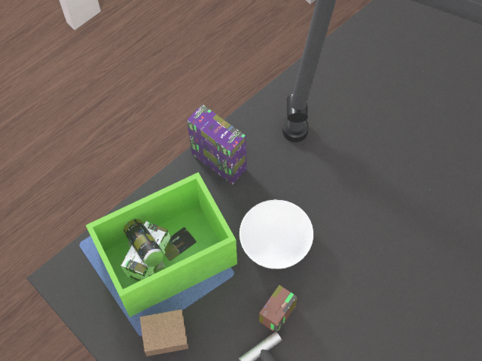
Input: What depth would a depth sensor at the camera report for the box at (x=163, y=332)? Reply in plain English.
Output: Around 2.08 m.
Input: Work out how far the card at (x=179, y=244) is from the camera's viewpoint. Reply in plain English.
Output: That's 2.22 m.
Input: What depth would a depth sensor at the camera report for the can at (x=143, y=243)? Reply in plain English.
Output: It's roughly 2.06 m from the lens.
